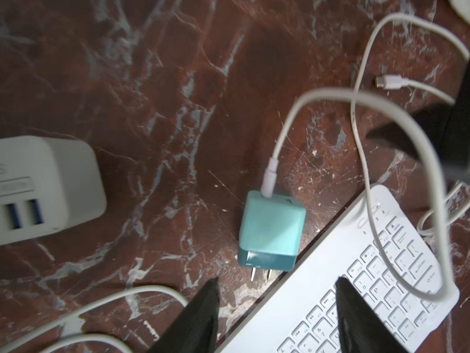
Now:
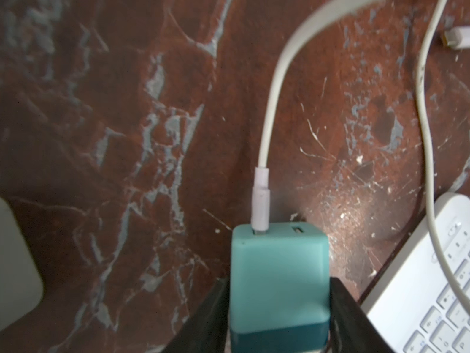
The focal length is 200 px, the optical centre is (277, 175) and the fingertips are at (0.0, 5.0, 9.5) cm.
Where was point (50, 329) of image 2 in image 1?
[107, 231]
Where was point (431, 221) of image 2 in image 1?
[369, 200]
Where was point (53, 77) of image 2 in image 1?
[128, 78]
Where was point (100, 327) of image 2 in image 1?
[136, 235]
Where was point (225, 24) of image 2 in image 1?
[234, 57]
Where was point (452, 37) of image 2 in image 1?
[382, 81]
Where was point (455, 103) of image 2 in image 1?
[384, 123]
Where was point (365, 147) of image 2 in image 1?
[318, 145]
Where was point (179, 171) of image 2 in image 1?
[196, 144]
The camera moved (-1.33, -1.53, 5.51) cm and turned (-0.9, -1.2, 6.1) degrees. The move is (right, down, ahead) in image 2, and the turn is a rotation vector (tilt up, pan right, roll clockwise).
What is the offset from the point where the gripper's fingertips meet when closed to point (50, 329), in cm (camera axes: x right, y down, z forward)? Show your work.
In image 1: (107, 231)
Lens distortion: small
With the camera's turn undone = (107, 231) rotated by (0.9, 1.2, -6.1) degrees = (121, 244)
Parallax in y = 244 − 329 = -85 px
Pixels from centre = 244 − 175 = 69 px
Depth = (focal length × move down − pixels from centre × move ahead) / parallax = (200 × (-1.53) − 69 × 5.51) / (-85) = (-306 − 380.19) / (-85) = -686.19 / (-85) = 8.1 cm
Right of the camera ≈ -9.2 cm
Down from the camera ≈ 5.8 cm
From the fingertips = (right, down, depth) − fingertips = (-9.2, 5.8, 8.1) − (0.0, 5.0, 9.5) = (-9.2, 0.8, -1.4) cm
Between the fingers? no
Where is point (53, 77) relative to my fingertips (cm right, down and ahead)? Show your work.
In image 1: (128, 78)
Lens distortion: small
With the camera's turn undone = (128, 78) rotated by (0.9, 1.2, -6.1) degrees = (124, 92)
Parallax in x = 124 − 53 = 71 px
Pixels from centre = 124 − 277 = -153 px
Depth = (focal length × move right − pixels from centre × move ahead) / parallax = (200 × (-1.33) − (-153) × 5.51) / 71 = (-266 − (-843.03)) / 71 = 577.03 / 71 = 8.1 cm
Right of the camera ≈ -9.2 cm
Down from the camera ≈ -3.7 cm
From the fingertips = (right, down, depth) − fingertips = (-9.2, -3.7, 8.1) − (0.0, 5.0, 9.5) = (-9.2, -8.7, -1.4) cm
Between the fingers? no
